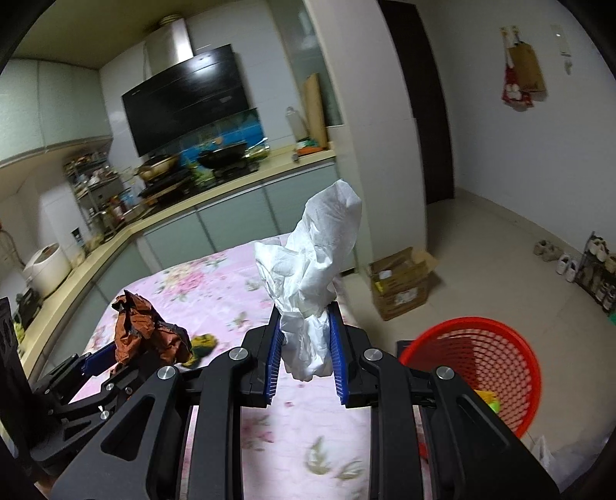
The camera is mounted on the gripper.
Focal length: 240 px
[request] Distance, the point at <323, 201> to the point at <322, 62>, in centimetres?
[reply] 100.0 centimetres
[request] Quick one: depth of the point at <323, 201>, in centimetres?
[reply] 8.8 centimetres
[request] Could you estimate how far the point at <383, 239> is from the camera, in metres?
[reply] 1.085 metres
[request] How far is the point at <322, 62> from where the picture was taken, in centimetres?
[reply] 73.5 centimetres
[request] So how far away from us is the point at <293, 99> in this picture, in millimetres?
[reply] 1412 millimetres
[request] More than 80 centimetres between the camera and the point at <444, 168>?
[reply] Yes
